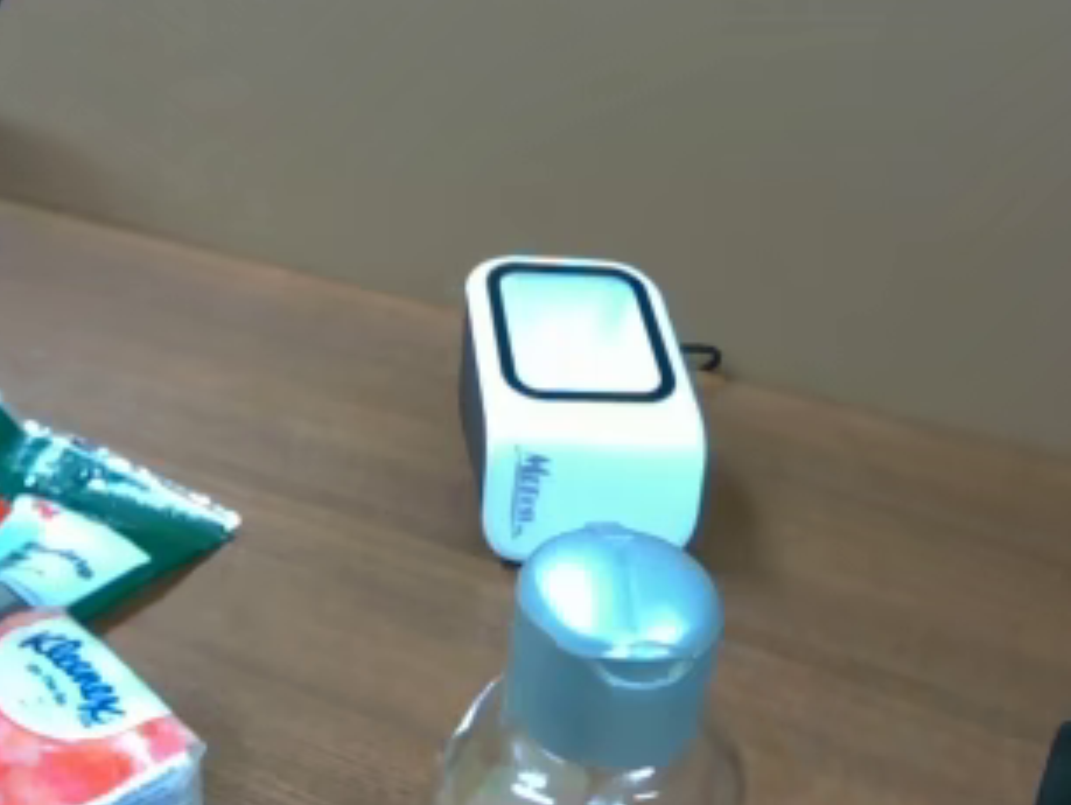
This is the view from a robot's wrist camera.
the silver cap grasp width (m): 0.029
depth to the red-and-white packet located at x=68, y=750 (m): 0.198
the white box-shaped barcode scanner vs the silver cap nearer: silver cap
